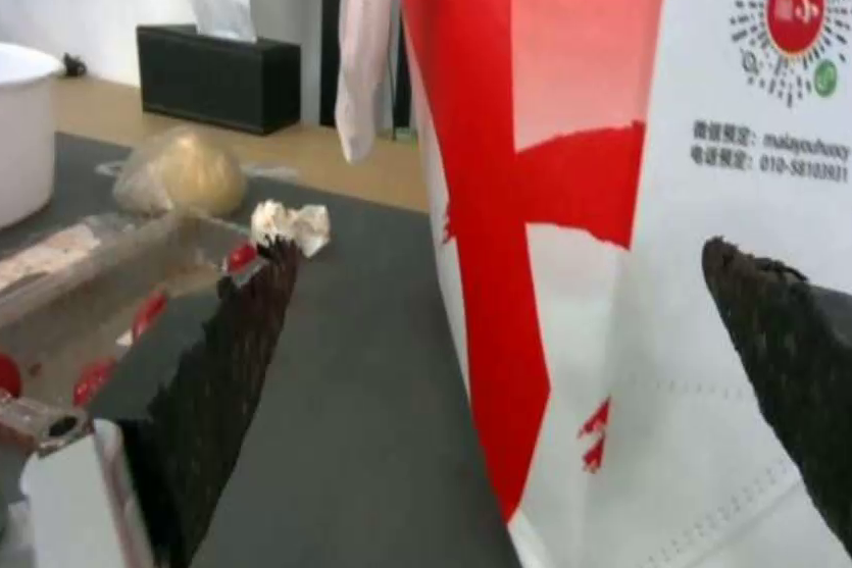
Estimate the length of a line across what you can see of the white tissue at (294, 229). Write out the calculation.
Actual span ≈ 6.7 cm
Edges: (251, 225), (330, 233)
Span in the image = √((330 − 251)² + (233 − 225)²) = 79 px
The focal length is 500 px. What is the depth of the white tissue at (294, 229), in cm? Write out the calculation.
Depth = focal length × actual span / span in the image = 500 × 6.7 / 79 = 42.4 cm
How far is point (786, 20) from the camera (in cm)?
16.0
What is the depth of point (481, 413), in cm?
23.3
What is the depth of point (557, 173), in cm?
17.8
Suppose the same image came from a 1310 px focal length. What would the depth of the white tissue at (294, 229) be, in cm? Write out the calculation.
Depth = focal length × actual span / span in the image = 1310 × 6.7 / 79 = 111.1 cm
